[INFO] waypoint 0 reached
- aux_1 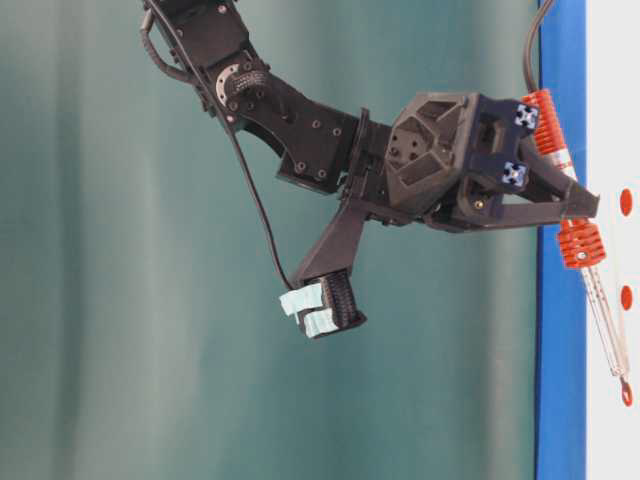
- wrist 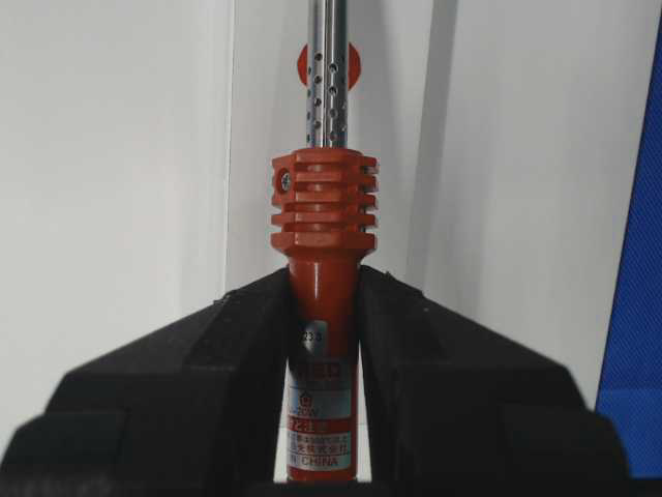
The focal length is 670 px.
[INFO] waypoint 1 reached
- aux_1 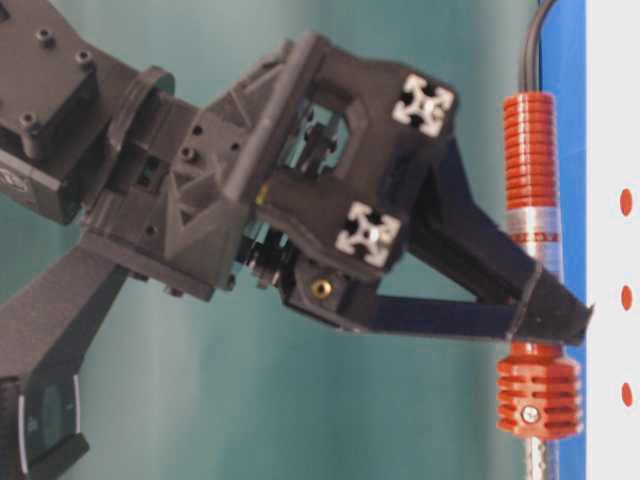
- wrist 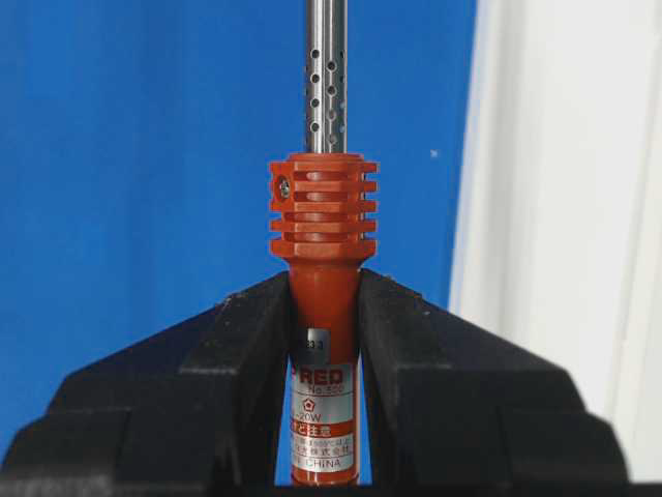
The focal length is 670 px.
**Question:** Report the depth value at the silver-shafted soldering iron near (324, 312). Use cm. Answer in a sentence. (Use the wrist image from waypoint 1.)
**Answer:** From the lens, the silver-shafted soldering iron near (324, 312) is about 14.8 centimetres away.

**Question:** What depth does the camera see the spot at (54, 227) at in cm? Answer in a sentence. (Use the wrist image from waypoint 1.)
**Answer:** The estimated depth of the spot at (54, 227) from the camera is 28.7 centimetres.

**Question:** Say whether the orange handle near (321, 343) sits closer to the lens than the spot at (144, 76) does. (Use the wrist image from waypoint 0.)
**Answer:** Yes.

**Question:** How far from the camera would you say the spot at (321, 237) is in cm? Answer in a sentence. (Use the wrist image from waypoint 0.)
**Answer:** The scene depth at the spot at (321, 237) is 14.4 centimetres.

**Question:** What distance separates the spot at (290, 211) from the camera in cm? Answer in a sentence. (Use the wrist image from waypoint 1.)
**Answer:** The spot at (290, 211) appears at a camera distance of 14.8 centimetres.

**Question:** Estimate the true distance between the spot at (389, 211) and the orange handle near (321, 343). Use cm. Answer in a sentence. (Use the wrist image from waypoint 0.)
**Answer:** The segment joining the spot at (389, 211) and the orange handle near (321, 343) has a length of 7.5 centimetres.

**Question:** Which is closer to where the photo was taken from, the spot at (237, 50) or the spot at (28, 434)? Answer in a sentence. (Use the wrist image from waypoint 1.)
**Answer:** Measured from the camera, the closer of the spot at (237, 50) and the spot at (28, 434) is the spot at (28, 434).

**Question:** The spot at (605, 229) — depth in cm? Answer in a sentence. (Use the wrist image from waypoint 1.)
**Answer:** Measured from the camera, the spot at (605, 229) is 32.1 centimetres away.

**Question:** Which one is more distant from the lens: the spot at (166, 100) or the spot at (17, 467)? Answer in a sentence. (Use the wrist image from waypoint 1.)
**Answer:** Of the spot at (166, 100) and the spot at (17, 467), the one with the larger depth is the spot at (166, 100).

